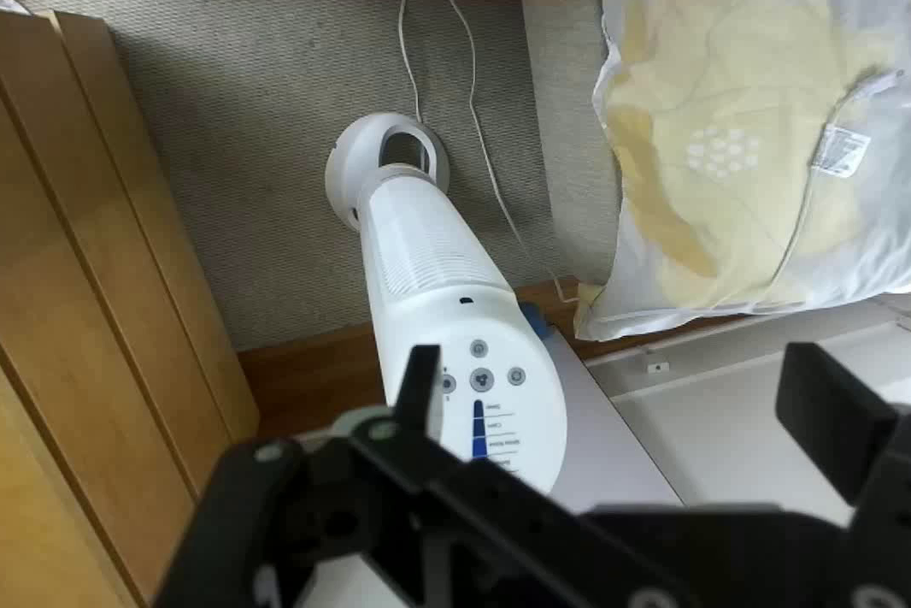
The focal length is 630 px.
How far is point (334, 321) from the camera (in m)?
1.44
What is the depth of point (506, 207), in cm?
143.4
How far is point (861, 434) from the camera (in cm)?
12.6
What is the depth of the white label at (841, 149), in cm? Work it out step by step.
Physical size ≈ 5.2 cm
Endpoints: (833, 175), (848, 130)
Apparent size = sqrt((848 - 833)^2 + (175 - 130)^2) = 47 px
Depth = focal length * physical size / apparent size = 630 * 5.2 / 47 = 69.7 cm
